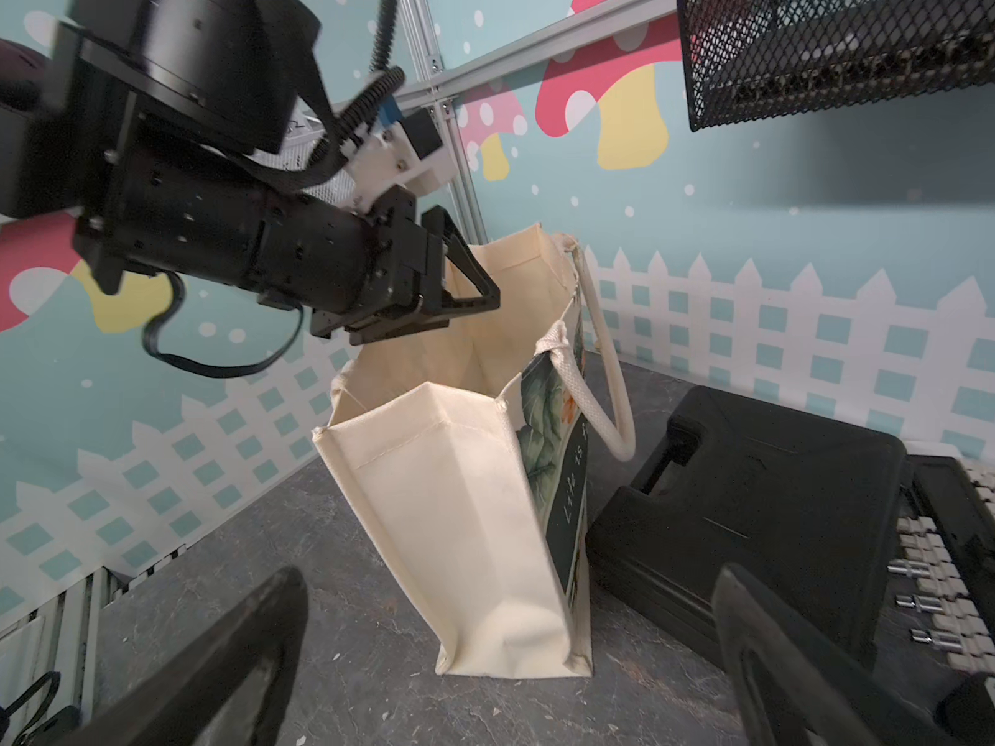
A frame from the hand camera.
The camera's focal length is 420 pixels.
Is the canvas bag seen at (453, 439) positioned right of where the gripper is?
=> No
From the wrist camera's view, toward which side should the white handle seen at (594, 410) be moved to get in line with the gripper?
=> Left
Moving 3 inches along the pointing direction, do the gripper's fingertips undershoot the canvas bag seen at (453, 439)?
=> Yes
